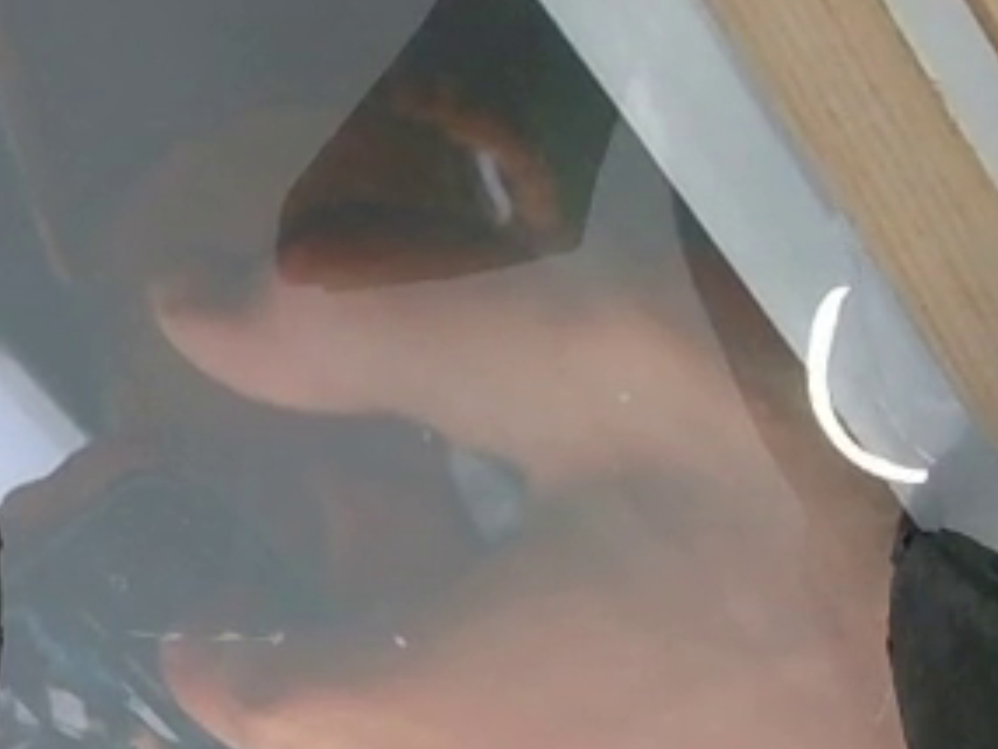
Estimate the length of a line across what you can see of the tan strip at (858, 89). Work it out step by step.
Physical size ≈ 1.3 cm
Endpoints: (791, 132), (916, 54)
Size in pixels = sqrt((916 - 791)^2 + (132 - 54)^2) = 147 px
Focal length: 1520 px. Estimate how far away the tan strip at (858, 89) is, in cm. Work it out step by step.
Depth = focal length * physical size / size in pixels = 1520 * 1.3 / 147 = 13.4 cm
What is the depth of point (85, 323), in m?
0.19
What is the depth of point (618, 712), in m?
0.18
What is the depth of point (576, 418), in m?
0.16
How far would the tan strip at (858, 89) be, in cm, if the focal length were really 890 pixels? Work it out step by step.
Depth = focal length * physical size / size in pixels = 890 * 1.3 / 147 = 7.9 cm
